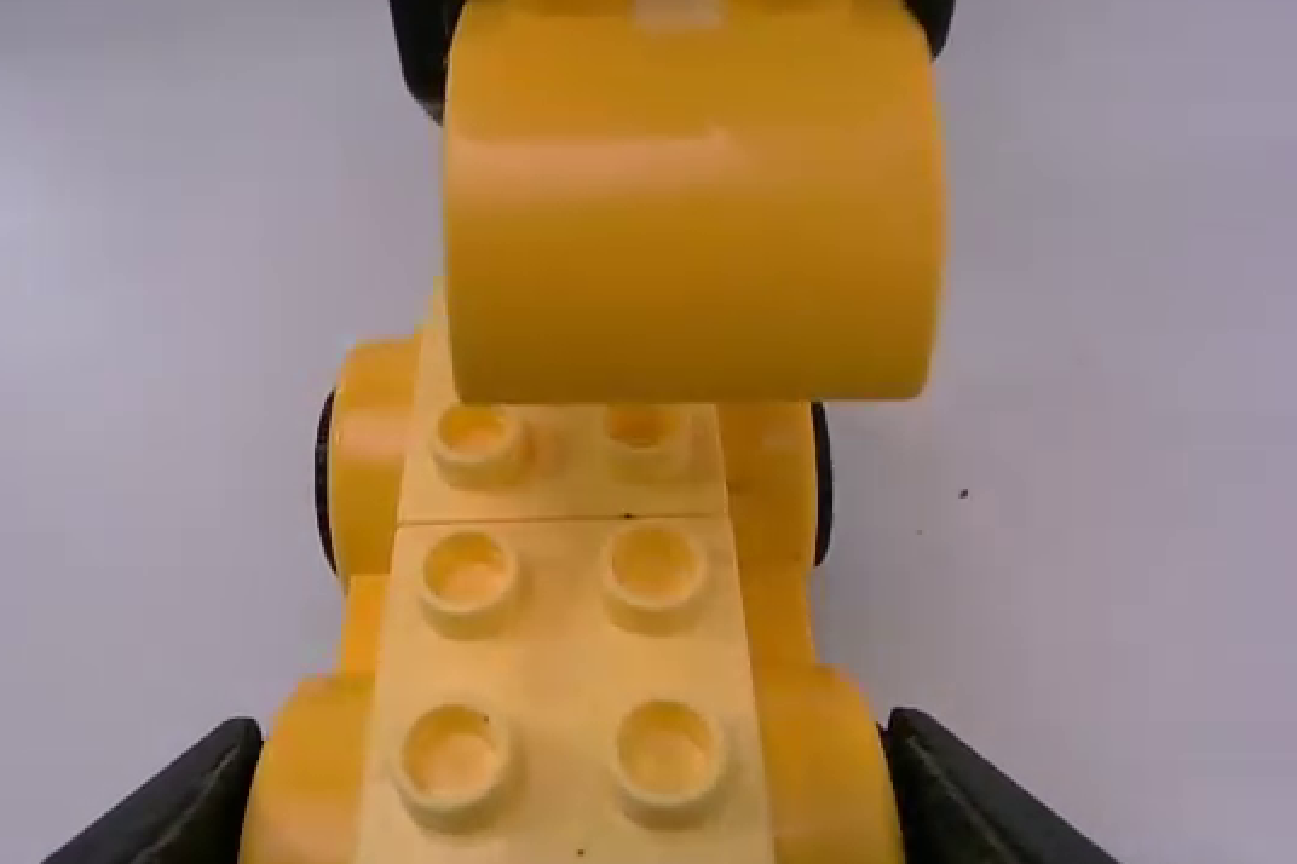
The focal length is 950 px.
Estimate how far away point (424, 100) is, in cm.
7.6
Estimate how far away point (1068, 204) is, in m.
0.175
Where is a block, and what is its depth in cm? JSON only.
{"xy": [565, 833], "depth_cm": 7.0}
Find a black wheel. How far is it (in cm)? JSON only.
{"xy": [823, 465], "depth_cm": 11.5}
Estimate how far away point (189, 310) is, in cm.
16.9
